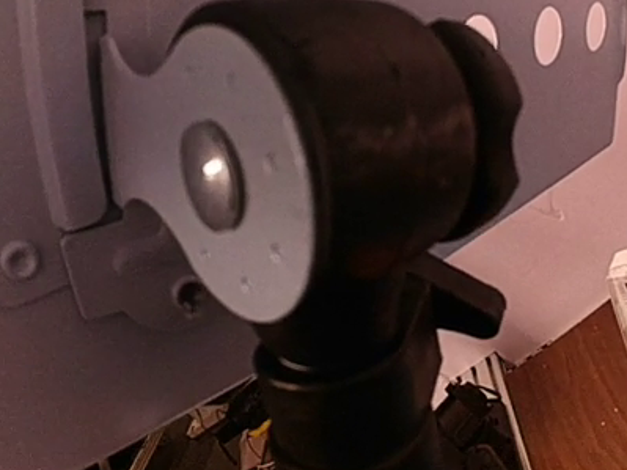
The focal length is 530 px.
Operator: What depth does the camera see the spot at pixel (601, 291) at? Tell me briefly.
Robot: Somewhere near 75.1 cm.
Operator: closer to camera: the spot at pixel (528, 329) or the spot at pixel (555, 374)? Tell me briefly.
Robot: The spot at pixel (555, 374), I think.
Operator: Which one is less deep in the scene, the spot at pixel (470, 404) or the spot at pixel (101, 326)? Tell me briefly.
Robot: Closer: the spot at pixel (101, 326)
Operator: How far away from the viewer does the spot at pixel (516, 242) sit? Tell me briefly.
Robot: That's 75.1 cm.
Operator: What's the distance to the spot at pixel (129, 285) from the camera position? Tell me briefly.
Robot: Looks like 9.1 cm.
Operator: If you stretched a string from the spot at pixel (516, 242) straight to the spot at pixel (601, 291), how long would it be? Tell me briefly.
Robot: Just about 17.0 cm.
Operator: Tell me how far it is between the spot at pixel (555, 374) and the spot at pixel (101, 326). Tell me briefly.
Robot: Just about 71.7 cm.
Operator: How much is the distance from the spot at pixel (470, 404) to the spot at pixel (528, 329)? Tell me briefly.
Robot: My estimate is 27.8 cm.
